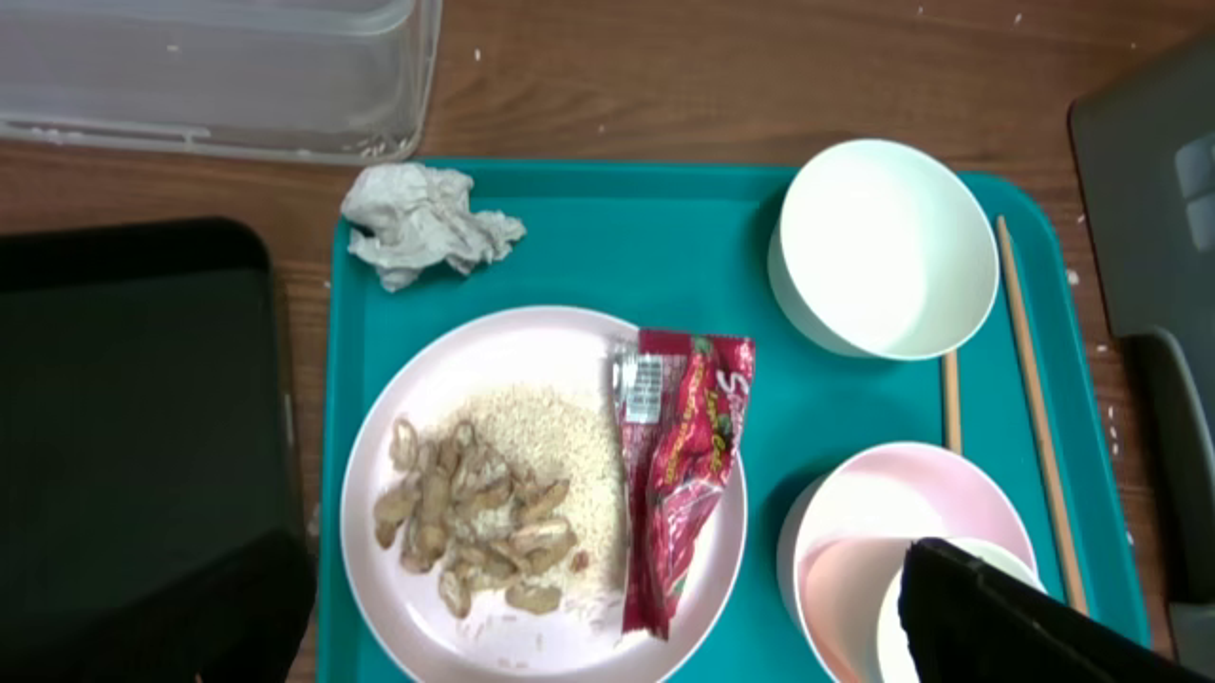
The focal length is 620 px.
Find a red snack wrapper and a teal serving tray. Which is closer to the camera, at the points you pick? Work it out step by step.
Red snack wrapper: pixel (680, 475), depth ≈ 27.8 cm
Teal serving tray: pixel (608, 247), depth ≈ 33.6 cm
Depths: 27.8 < 33.6
Closer: red snack wrapper
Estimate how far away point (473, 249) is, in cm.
29.6
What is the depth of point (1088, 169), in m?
0.392
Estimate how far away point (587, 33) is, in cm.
36.6
